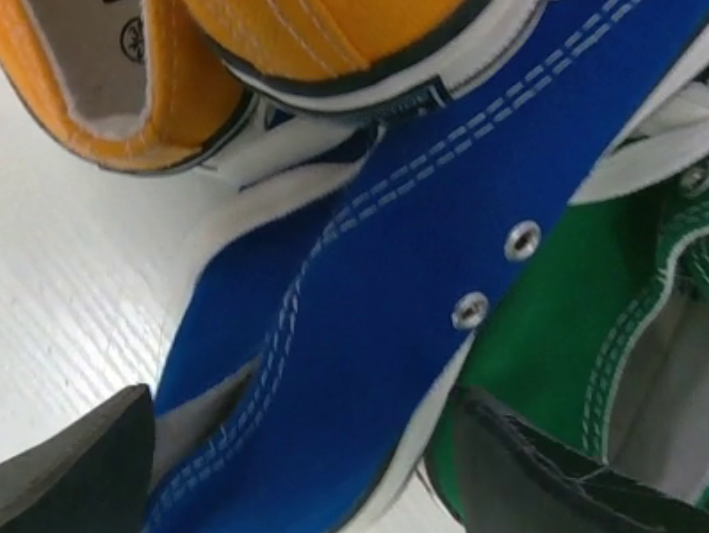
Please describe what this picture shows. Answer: The picture shows a close view of several colourful canvas shoes piled on a pale surface, with dark gripper fingers visible at the lower edge.
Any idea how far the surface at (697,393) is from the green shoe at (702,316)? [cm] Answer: 1.7
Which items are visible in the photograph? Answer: Orange, blue and green canvas shoes, two dark gripper fingers and a pale surface are visible.
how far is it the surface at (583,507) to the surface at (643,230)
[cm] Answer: 9.8
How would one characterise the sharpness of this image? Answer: Somewhat soft and slightly blurry.
